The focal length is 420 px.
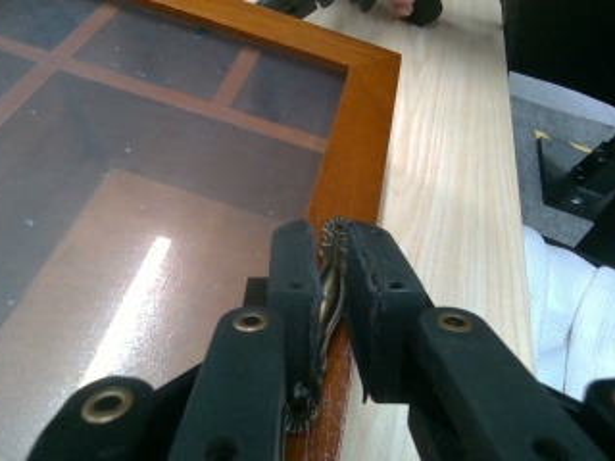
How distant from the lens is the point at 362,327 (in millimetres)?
85

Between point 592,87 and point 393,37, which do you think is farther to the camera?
point 592,87

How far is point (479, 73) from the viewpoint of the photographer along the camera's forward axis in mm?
323

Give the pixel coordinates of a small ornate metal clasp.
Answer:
(325, 289)

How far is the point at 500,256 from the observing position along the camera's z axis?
22.3cm

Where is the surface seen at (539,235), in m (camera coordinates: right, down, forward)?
(0.176, 0.004, 0.325)

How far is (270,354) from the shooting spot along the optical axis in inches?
2.51

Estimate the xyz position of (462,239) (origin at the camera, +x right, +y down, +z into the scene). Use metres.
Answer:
(0.081, 0.005, 0.224)

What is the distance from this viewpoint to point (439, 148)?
10.31 inches

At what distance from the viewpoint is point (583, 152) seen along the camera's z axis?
153.0cm

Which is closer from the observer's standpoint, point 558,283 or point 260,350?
point 260,350

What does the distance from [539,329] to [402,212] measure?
0.140m

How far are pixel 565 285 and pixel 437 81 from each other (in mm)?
170

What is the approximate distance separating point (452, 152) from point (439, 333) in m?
0.215

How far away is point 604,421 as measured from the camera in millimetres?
56

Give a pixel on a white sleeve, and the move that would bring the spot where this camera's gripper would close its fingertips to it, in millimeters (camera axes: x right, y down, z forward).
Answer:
[610,325], offset (194, 55, 167)

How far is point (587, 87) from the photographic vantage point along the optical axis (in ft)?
4.461

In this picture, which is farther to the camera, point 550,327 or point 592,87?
point 592,87

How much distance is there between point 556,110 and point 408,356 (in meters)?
1.940
